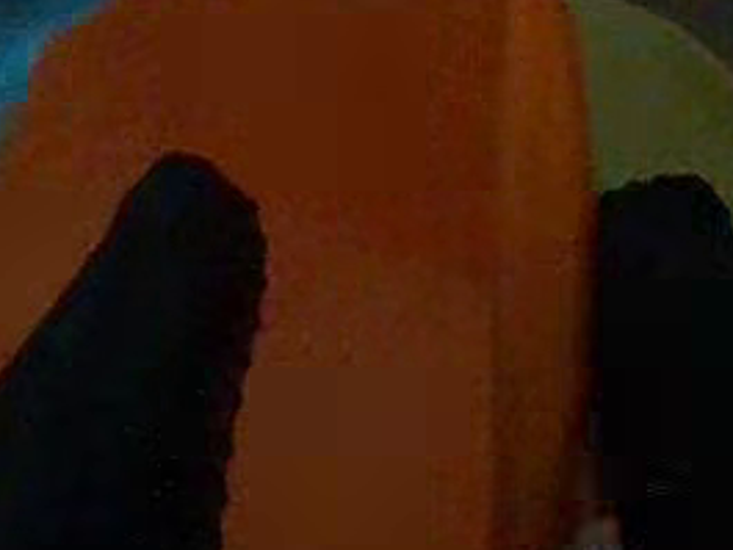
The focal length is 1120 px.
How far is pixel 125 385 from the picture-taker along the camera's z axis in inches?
2.84

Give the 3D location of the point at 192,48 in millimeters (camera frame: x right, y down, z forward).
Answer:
(-27, -35, 169)

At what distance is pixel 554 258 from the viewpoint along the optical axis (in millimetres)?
89

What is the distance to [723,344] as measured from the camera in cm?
7.7

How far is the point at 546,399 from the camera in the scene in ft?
0.282

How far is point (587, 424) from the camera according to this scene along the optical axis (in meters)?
0.087

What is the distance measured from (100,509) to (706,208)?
0.056 meters

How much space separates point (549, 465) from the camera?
3.40 inches

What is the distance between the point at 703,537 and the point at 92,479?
3.5 cm

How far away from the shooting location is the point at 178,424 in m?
0.074

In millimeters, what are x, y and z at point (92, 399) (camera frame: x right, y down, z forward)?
(-17, 8, 70)

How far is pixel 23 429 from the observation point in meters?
0.068

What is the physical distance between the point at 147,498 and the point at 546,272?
36 millimetres

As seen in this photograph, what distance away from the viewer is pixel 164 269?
0.279 ft

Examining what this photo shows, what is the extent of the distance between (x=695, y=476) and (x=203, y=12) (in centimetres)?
11.9

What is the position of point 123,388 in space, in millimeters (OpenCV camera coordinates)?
(-16, 7, 72)
